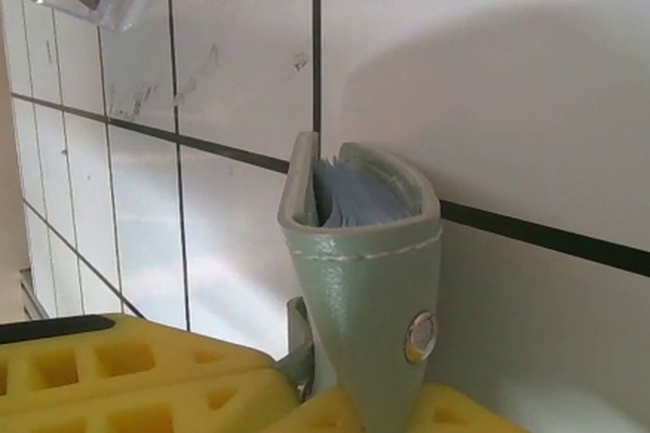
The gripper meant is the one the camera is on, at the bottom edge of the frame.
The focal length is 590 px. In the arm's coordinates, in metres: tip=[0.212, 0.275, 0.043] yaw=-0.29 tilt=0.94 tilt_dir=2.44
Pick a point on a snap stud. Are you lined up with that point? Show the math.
Snap stud: at (420, 335)
Where the gripper would land if lowered vertically: (517, 370)
Offset right in the image ≈ 0.013 m, after correcting for the viewing angle (in raw pixels, the point is left of the landing spot)
Offset up in the image ≈ 0.020 m
Image right, in the arm's axes = (cos(yaw), sin(yaw)) = (cos(-0.29), sin(-0.29)) = (0.958, -0.286)
Image up, in the arm's axes = (-sin(yaw), cos(yaw)) = (0.286, 0.958)
Move = offset right × image right + offset up × image up = 0.013 × (0.958, -0.286) + 0.020 × (0.286, 0.958) = (0.018, 0.015) m
Goal = tip + move = (0.212, 0.275) + (0.018, 0.015) = (0.230, 0.290) m
Length of the move = √(0.018² + 0.015²) = 0.023 m
Lined up (within 0.02 m)? 0.023 ≥ 0.02, so no
